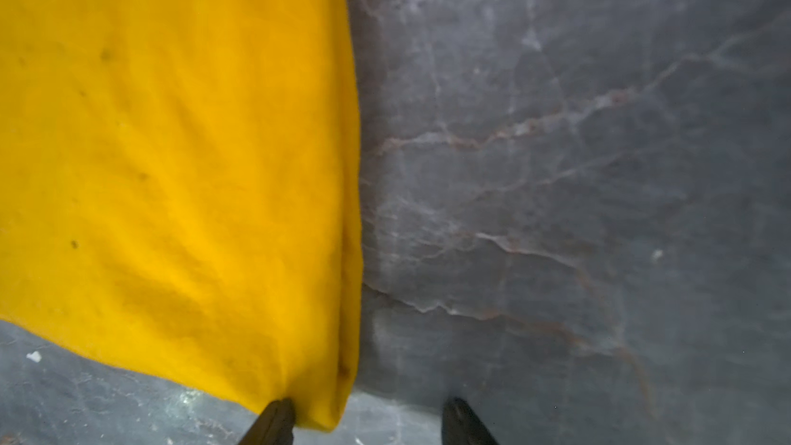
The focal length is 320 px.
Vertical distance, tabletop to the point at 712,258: 0.0in
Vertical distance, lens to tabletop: 3.3in
